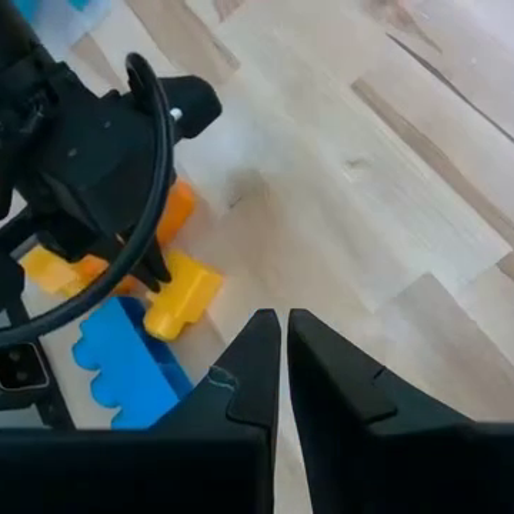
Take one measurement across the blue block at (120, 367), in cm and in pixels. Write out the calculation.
True span ≈ 5.8 cm
Endpoints: (92, 386), (162, 341)
Apparent span = sqrt((162 - 92)^2 + (386 - 341)^2) = 83 px
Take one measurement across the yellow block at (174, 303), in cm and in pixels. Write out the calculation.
True span ≈ 5.9 cm
Endpoints: (156, 337), (197, 262)
Apparent span = sqrt((197 - 156)^2 + (337 - 262)^2) = 85 px
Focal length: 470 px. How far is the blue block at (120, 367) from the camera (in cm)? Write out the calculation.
Distance = focal length * true span / apparent span = 470 * 5.8 / 83 = 32.8 cm
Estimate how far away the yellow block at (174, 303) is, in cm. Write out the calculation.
Distance = focal length * true span / apparent span = 470 * 5.9 / 85 = 32.6 cm
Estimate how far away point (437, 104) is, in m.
0.301
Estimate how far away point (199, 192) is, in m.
0.359
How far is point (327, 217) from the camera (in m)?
0.314
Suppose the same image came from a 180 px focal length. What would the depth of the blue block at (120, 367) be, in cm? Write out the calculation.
Distance = focal length * true span / apparent span = 180 * 5.8 / 83 = 12.6 cm
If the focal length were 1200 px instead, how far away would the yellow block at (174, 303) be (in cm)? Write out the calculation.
Distance = focal length * true span / apparent span = 1200 * 5.9 / 85 = 83.3 cm
